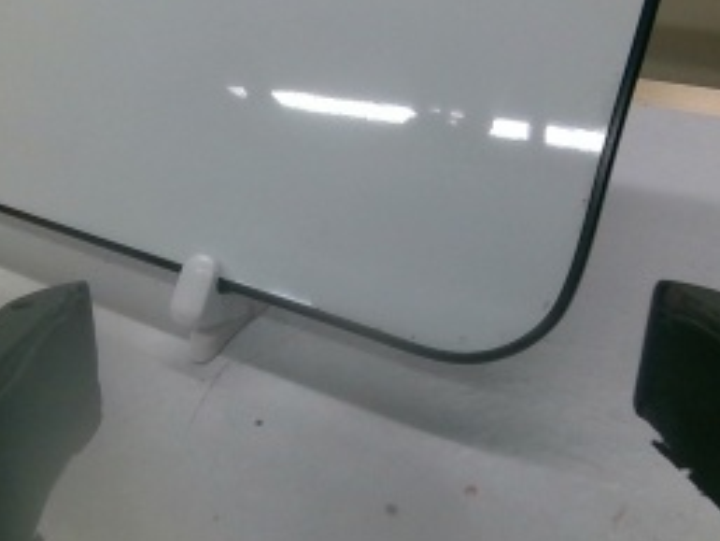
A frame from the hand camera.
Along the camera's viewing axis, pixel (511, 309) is 159 millimeters out.
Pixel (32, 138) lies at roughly 218 millimeters from the camera.
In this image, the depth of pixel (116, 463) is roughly 165 millimeters.
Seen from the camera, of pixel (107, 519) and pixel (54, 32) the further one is pixel (54, 32).
